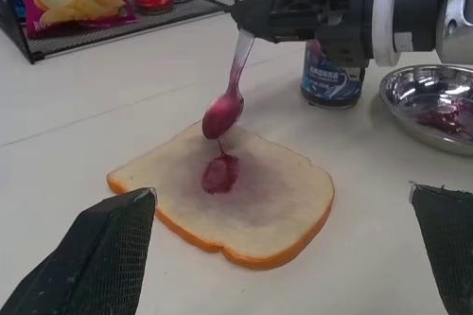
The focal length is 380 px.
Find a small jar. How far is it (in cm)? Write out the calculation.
Location: (330, 81)
Endpoints: (303, 71), (363, 81)
Span in pixels = √((363 − 303)² + (81 − 71)²) = 61 px
Real span ≈ 5.4 cm
Distance from the camera = focal length × real span ÷ span in pixels = 380 × 5.4 ÷ 61 = 33.6 cm
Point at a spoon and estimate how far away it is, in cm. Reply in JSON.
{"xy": [233, 89], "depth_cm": 27.5}
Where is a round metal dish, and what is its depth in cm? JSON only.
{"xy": [397, 100], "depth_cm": 34.2}
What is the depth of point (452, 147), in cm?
28.7
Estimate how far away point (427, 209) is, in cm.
9.6
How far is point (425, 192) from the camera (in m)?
0.097
